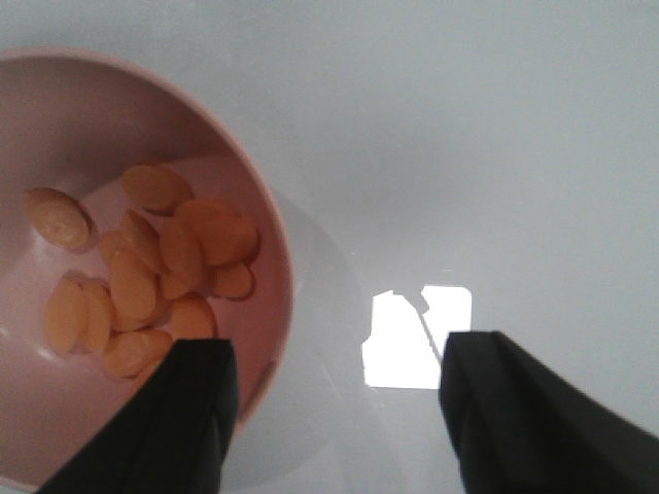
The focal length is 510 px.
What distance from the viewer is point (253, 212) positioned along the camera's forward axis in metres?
0.180

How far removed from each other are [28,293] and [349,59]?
0.157m

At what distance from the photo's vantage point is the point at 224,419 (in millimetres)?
96

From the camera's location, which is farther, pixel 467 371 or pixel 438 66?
pixel 438 66

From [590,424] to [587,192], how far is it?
0.505 feet

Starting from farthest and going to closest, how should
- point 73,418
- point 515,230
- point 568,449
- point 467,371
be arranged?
1. point 515,230
2. point 73,418
3. point 467,371
4. point 568,449

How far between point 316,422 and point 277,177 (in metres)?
0.106

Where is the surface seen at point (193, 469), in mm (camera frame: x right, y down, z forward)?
(-19, 33, 72)

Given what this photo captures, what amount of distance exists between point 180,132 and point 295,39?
0.204 ft

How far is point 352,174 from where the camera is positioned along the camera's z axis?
0.678ft

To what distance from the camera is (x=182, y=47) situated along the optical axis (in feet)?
0.661

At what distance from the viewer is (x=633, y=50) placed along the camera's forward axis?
201 mm

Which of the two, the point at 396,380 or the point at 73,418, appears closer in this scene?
the point at 73,418

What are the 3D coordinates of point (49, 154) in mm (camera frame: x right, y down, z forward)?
(-103, -30, 191)

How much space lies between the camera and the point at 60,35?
202 millimetres

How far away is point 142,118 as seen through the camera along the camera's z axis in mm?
178

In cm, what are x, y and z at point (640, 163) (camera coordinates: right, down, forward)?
(12.6, -2.9, 20.5)

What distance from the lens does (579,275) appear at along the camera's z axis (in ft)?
0.691

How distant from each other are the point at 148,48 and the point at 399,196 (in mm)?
115

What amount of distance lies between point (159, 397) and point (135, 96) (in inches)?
4.36

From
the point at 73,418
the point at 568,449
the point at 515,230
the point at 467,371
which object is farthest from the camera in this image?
the point at 515,230

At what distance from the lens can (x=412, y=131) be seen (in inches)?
8.05

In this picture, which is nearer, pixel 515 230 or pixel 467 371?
pixel 467 371
